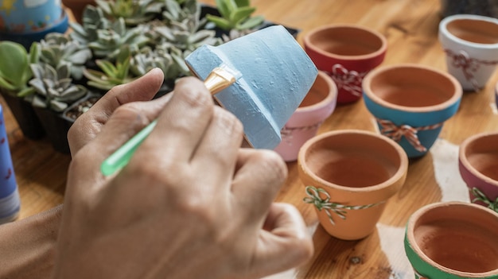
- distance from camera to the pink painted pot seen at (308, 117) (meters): 0.678
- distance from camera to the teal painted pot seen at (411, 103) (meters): 0.740
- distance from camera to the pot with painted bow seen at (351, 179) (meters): 0.652
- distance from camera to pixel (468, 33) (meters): 0.803
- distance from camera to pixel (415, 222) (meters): 0.578
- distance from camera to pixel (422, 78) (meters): 0.732
